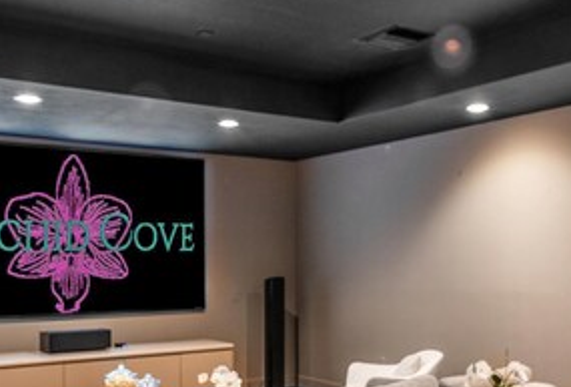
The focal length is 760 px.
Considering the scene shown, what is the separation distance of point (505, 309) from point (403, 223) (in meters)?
1.42

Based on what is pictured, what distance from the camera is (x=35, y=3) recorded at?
436 cm

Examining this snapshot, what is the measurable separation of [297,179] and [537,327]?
3.59m

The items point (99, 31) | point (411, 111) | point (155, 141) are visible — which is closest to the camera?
point (99, 31)

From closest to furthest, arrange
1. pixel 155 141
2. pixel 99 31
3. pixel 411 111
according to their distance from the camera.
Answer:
1. pixel 99 31
2. pixel 411 111
3. pixel 155 141

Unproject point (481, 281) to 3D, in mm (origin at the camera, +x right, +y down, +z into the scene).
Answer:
(1639, 738, 6287)

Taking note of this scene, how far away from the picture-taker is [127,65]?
17.1ft

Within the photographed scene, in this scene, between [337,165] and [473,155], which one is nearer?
[473,155]

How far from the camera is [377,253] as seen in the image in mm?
7452

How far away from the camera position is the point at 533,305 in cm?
584

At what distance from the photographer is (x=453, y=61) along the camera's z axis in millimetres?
5145

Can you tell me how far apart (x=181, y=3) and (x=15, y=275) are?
12.0 ft

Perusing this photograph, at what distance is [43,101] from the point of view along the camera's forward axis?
17.8 ft

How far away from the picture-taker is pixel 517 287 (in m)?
5.99

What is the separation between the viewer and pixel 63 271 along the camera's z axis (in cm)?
716

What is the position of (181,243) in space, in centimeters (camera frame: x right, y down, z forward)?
(-107, 53, 789)

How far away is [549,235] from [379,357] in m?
2.28

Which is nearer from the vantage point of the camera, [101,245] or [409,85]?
[409,85]

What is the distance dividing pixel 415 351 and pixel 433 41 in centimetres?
305

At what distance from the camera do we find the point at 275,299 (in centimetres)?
790

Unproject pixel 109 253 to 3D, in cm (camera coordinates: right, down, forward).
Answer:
(-170, 59, 741)

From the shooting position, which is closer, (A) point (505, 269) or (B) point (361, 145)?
(A) point (505, 269)

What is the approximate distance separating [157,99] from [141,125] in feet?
3.33
